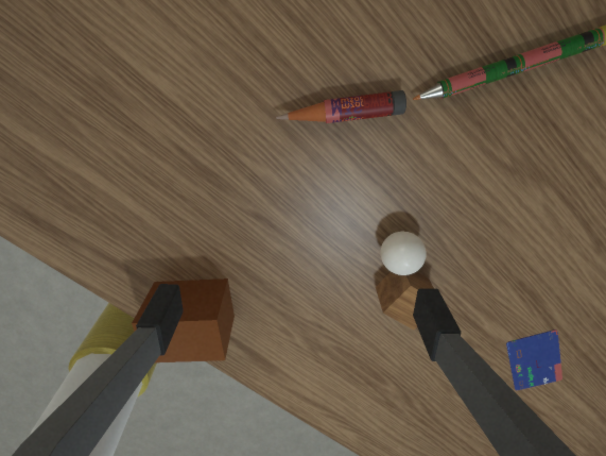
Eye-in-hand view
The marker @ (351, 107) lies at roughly 284 mm from the camera.
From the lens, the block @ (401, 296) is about 345 mm away.
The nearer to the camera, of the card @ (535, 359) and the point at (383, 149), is the point at (383, 149).
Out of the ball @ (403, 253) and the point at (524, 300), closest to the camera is the ball @ (403, 253).
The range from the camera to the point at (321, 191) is 336 mm.
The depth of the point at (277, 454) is 1977 mm.
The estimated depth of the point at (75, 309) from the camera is 1490 mm.
